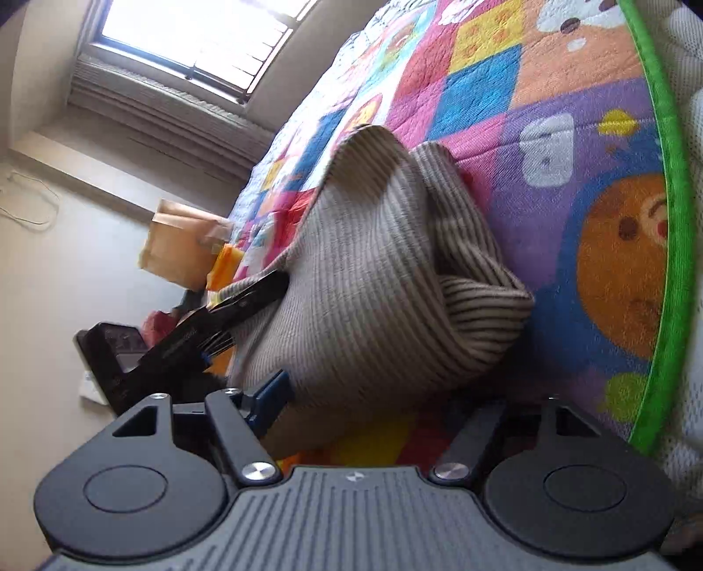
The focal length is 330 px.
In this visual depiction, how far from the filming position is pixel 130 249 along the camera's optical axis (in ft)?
5.275

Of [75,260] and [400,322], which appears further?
[75,260]

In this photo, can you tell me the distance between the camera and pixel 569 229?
0.124 metres

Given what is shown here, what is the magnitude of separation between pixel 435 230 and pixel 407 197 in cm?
2.0

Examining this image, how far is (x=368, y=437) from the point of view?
7.15 inches

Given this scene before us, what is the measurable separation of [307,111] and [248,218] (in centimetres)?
39.3

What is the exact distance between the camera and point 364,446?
0.593ft

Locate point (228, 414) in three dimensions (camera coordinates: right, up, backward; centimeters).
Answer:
(-3.3, -3.0, -7.7)

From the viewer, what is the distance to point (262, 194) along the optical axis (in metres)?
0.899

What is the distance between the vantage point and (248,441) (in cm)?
6.6

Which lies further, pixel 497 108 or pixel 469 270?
pixel 497 108

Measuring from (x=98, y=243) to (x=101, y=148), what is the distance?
0.912 meters

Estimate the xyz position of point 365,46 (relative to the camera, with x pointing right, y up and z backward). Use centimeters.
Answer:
(2.4, 70.4, -71.7)

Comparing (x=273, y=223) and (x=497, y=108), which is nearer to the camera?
(x=497, y=108)

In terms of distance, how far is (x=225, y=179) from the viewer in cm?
234.6

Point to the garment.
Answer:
(374, 272)

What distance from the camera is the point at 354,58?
0.734m

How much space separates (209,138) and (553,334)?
2522mm
